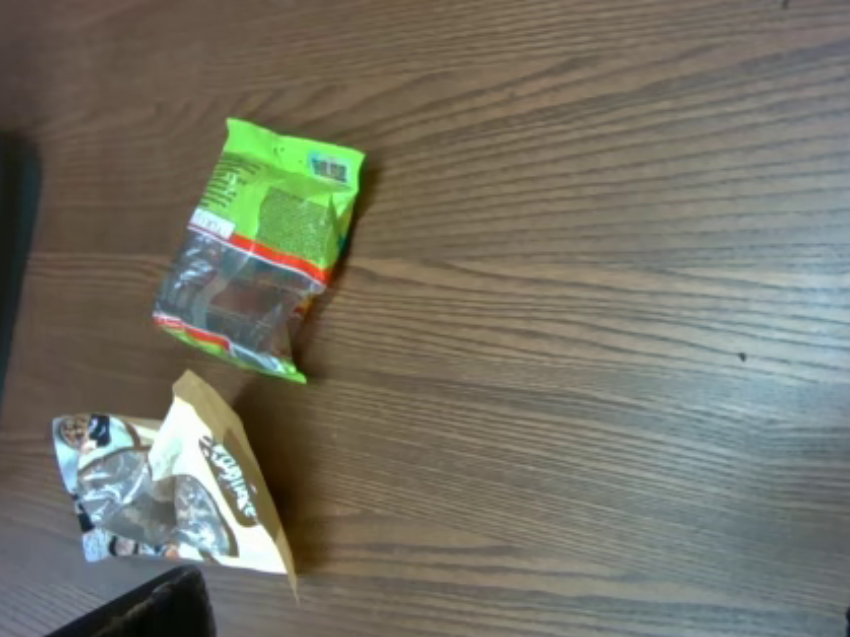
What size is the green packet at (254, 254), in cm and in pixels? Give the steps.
Physical span ≈ 15.4 cm
Opposite edges: (225, 357), (289, 137)
Apparent span = √((289 − 225)² + (357 − 137)²) = 229 px
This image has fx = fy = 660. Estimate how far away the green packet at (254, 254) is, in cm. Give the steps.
Depth = focal length × physical span / apparent span = 660 × 15.4 / 229 = 44.4 cm
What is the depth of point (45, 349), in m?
0.58
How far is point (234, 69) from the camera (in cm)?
49.3
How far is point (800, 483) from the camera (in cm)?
32.1
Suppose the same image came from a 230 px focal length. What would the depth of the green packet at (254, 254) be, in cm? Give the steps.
Depth = focal length × physical span / apparent span = 230 × 15.4 / 229 = 15.5 cm
